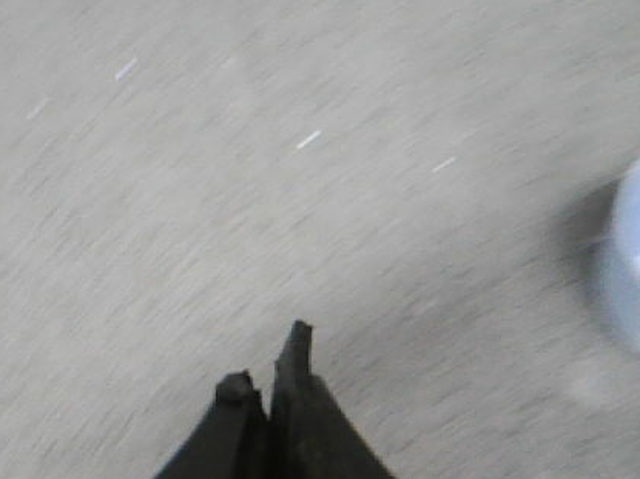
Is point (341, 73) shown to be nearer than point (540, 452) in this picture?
No

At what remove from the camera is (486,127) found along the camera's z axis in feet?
1.30

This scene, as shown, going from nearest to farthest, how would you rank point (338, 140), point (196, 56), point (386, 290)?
point (386, 290) → point (338, 140) → point (196, 56)

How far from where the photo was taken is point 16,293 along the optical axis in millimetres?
399

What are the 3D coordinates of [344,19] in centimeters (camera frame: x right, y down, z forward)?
(1.4, -12.3, 42.8)

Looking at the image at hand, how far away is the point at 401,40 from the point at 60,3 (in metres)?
0.21

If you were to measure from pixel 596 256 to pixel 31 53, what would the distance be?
1.101 ft

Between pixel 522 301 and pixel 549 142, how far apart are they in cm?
8.4

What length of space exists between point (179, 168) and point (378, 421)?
0.17m

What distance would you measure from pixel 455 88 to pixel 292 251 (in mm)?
122

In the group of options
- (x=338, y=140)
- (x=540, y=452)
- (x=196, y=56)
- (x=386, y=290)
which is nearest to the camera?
(x=540, y=452)

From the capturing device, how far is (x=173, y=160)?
41.3cm

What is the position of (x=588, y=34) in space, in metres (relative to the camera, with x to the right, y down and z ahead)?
(0.139, -0.106, 0.405)

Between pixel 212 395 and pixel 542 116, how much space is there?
217mm

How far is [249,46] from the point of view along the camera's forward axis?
430 mm

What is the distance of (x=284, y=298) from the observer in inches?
14.91

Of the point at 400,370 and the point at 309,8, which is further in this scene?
the point at 309,8

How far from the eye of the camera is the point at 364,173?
39.5cm

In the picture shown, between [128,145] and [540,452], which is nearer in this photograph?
[540,452]

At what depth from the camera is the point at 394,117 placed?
40.4 centimetres

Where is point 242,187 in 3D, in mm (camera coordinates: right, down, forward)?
(-41, -28, 402)

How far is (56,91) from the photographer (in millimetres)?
438

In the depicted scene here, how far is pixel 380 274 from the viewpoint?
37.6 centimetres
